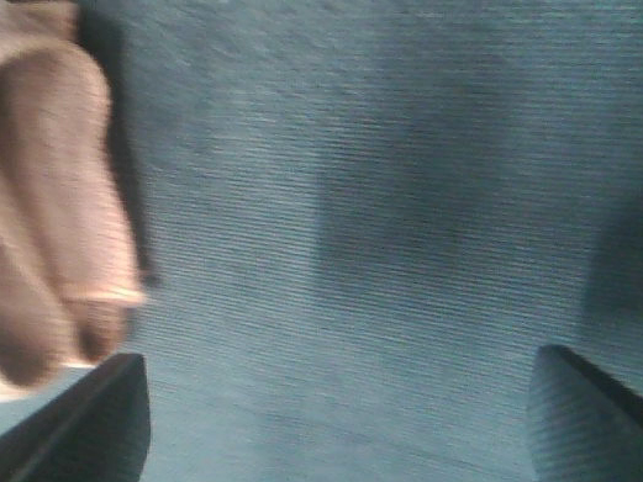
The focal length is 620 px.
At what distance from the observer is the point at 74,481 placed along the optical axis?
0.295ft

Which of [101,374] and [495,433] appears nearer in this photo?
[101,374]

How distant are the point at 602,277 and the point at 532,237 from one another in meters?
0.017

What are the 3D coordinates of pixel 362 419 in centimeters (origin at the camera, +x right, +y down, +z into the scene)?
(1.1, 4.9, 16.9)

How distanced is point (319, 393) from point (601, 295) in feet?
0.258

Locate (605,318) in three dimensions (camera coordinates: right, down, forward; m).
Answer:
(0.062, 0.017, 0.136)

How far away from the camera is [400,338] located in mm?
157

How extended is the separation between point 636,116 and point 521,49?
2.6 centimetres

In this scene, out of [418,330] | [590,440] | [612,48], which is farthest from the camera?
[418,330]

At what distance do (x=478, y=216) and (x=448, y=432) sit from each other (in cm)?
5.9

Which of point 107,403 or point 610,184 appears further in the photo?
point 610,184

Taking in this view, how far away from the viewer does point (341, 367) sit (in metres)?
0.167

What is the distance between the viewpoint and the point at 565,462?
0.341 feet

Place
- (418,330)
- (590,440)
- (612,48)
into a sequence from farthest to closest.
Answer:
(418,330), (612,48), (590,440)

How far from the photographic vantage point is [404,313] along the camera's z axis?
155 mm

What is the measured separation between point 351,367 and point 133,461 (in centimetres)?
6.7

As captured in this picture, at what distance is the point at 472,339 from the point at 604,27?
2.93 inches

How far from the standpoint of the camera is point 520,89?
0.422 ft

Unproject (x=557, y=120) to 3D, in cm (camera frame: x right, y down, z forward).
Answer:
(4.9, -2.5, 12.8)

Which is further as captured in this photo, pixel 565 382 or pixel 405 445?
pixel 405 445

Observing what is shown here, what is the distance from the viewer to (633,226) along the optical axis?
5.04 inches

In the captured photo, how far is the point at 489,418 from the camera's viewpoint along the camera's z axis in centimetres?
15.5

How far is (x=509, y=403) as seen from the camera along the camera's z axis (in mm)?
152
